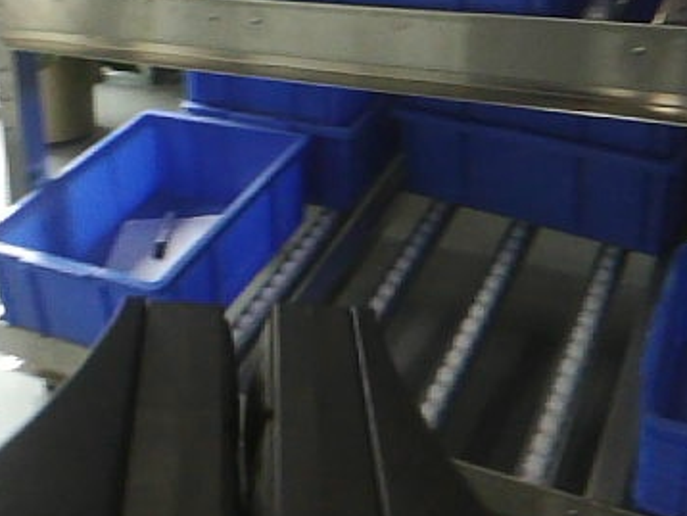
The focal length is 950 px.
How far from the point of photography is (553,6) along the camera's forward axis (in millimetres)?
943

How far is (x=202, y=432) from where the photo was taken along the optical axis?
89 mm

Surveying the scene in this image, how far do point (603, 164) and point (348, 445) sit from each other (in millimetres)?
1680

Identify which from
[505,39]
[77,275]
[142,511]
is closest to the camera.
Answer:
[142,511]

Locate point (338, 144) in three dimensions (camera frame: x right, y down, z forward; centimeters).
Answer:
(-0.7, -19.7, 165.8)

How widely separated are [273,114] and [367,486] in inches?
66.80

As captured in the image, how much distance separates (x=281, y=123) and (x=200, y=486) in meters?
1.671

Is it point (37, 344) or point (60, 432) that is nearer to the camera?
point (60, 432)

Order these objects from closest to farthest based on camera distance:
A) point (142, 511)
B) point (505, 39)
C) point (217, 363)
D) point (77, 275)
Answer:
point (142, 511)
point (217, 363)
point (505, 39)
point (77, 275)

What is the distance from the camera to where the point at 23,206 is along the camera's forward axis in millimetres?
1474

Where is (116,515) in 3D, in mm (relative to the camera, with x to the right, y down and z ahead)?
(-18, 20, 76)

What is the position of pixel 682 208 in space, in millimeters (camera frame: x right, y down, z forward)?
(566, -89, 1699)

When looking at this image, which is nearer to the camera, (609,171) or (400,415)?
(400,415)

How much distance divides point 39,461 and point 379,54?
3.126ft

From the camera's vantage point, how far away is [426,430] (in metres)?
0.093

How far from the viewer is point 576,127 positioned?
167.9cm

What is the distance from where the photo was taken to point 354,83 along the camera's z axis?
1.027 metres

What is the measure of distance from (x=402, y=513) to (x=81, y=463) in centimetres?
2.6

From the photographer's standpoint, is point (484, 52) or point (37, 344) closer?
point (484, 52)

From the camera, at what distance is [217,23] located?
1.010 metres

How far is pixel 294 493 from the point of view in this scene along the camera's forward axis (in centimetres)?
8.2

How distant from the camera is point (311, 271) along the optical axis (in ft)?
5.292

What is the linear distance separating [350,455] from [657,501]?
1276 mm
